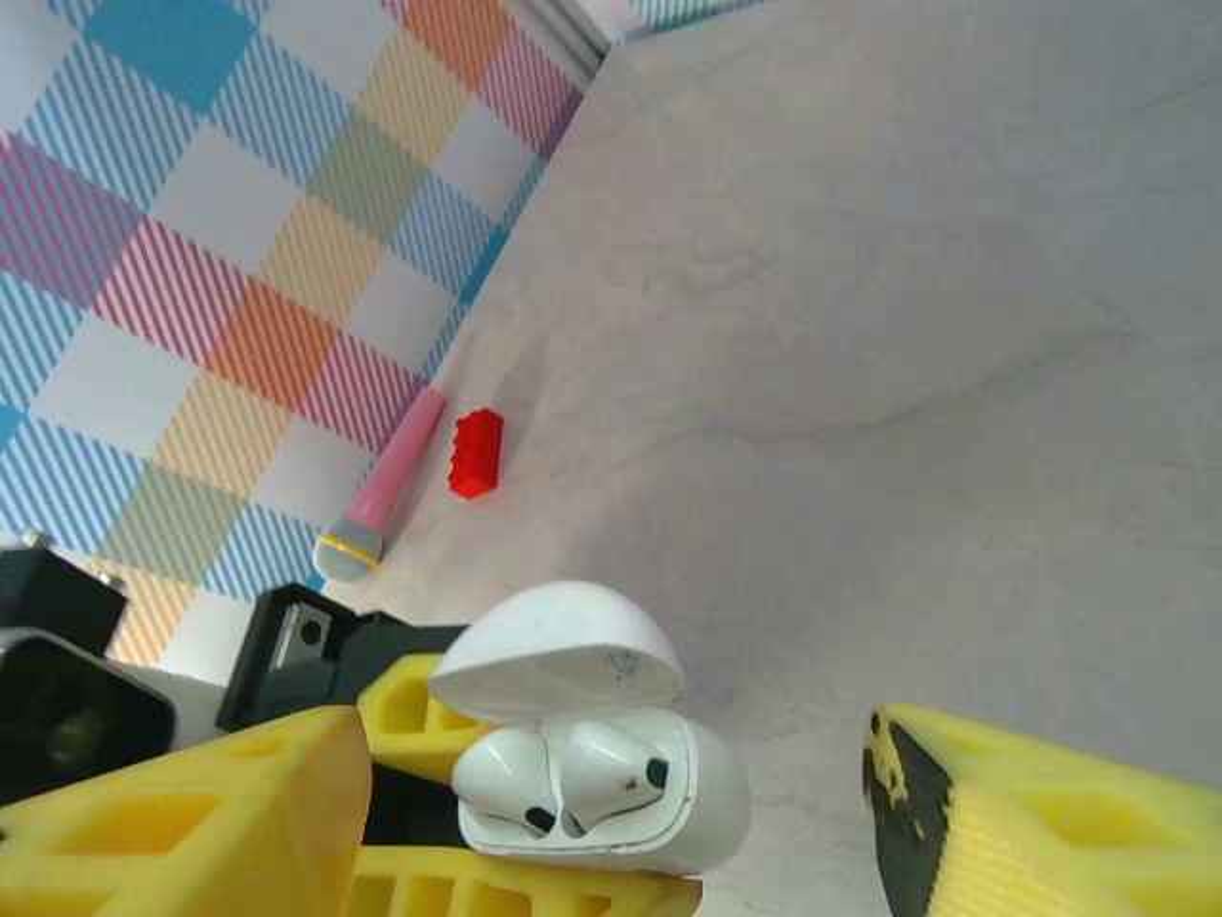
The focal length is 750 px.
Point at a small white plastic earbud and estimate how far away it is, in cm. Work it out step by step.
Location: (503, 774)
Endpoints: (495, 816), (533, 731)
Size in the image = √((533 - 495)² + (816 - 731)²) = 93 px
Physical size ≈ 1.4 cm
Distance from the camera = focal length · physical size / size in the image = 750 · 1.4 / 93 = 11.3 cm
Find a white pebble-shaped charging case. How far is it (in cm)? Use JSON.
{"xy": [566, 654], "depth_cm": 11.1}
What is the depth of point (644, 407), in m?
0.485
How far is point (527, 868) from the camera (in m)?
0.121
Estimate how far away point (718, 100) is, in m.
0.573
